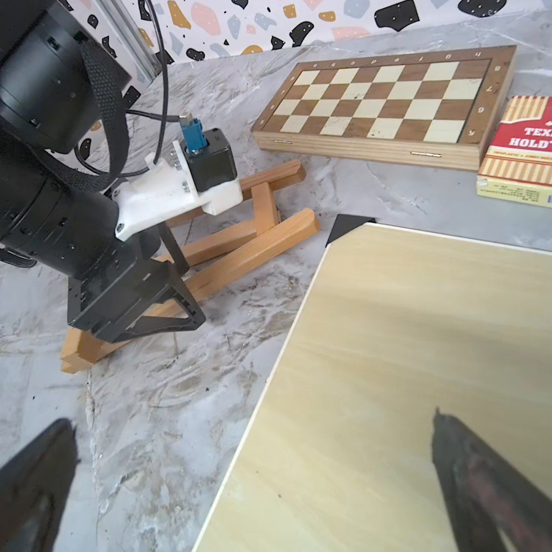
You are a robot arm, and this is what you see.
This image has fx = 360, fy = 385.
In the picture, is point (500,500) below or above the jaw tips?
below
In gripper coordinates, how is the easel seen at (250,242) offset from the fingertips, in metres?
0.007 metres to the left, then 0.066 metres down, then 0.223 metres forward
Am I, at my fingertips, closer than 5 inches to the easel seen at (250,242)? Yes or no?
no
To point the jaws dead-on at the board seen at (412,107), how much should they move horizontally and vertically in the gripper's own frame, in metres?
0.143 metres to the right, then 0.032 metres up
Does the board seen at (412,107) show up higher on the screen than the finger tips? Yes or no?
yes
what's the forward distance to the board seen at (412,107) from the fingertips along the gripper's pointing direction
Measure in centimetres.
roughly 28.7 centimetres
